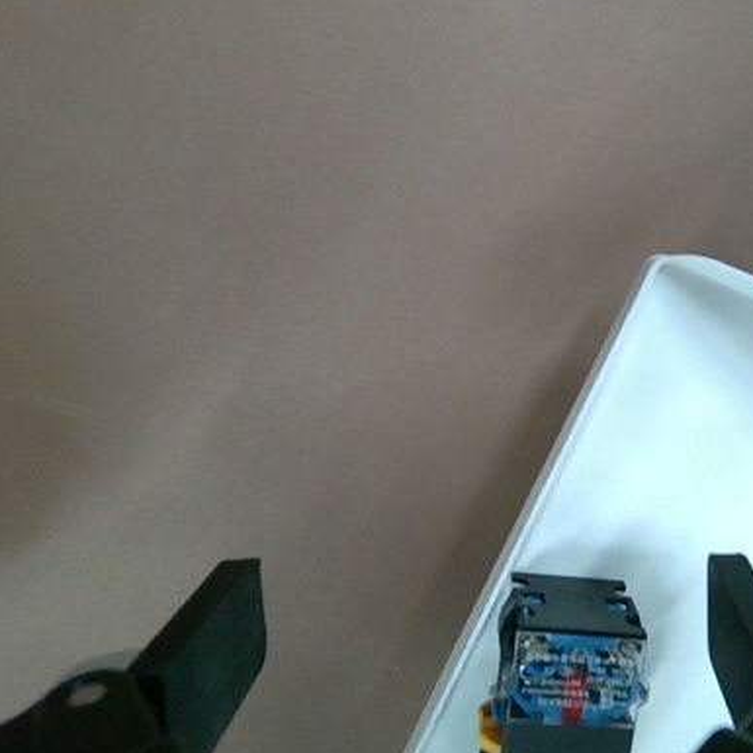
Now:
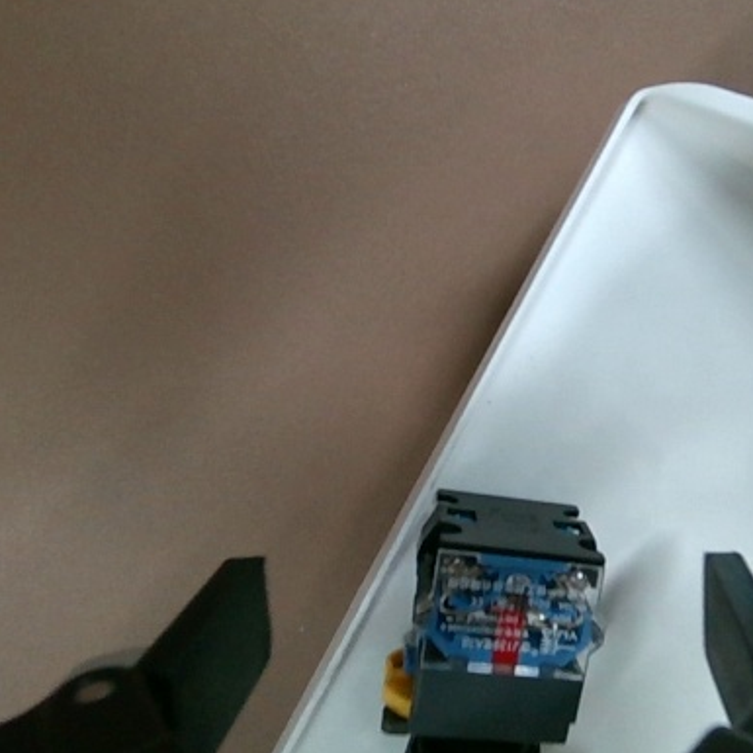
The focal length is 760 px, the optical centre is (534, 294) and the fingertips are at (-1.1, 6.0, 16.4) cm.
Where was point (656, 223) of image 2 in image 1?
[677, 362]
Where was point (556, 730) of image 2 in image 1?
out of view
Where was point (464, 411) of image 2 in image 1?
[532, 511]
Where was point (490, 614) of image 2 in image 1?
[559, 679]
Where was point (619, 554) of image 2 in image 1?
[658, 621]
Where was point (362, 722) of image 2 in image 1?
out of view
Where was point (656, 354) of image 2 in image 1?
[684, 460]
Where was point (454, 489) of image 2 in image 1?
[526, 572]
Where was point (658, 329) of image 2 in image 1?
[684, 441]
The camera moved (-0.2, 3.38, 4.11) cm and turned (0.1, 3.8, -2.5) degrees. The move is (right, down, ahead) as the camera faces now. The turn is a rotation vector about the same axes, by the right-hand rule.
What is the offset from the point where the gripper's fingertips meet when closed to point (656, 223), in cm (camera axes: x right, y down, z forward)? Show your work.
Match in image 1: (677, 362)
Lens distortion: small
Corrected for the turn = (677, 362) rotated by (-0.1, -3.8, 2.5) degrees = (622, 368)
Parallax in y = 368 - 223 = 145 px
Pixels from centre = 368 - 294 = 74 px
Depth = (focal length · move down - pixels from centre · move ahead) / parallax = (760 · 3.38 - 74 · 4.11) / 145 = (2568.8 - 304.14) / 145 = 2264.66 / 145 = 15.6 cm
Right of the camera = (x - centre x) · depth / focal length = (656 - 534) · 15.6 / 760 = 2.5 cm
Down from the camera = (y - centre y) · depth / focal length = (223 - 294) · 15.6 / 760 = -1.5 cm
From the fingertips = (right, down, depth) - fingertips = (2.5, -1.5, 15.6) - (-1.1, 6.0, 16.4) = (3.6, -7.5, -0.8) cm
Between the fingers? no
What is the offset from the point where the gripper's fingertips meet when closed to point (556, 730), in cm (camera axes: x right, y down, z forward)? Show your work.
Match in image 1: out of view, so can't triangulate
Depth ≈ 14.7 cm
Right of the camera = (x - centre x) · depth / focal length = (556 - 534) · 14.7 / 760 = 0.4 cm
Down from the camera = (y - centre y) · depth / focal length = (730 - 294) · 14.7 / 760 = 8.4 cm
From the fingertips = (right, down, depth) - fingertips = (0.4, 8.4, 14.7) - (-1.1, 6.0, 16.4) = (1.5, 2.4, -1.7) cm
Between the fingers? no
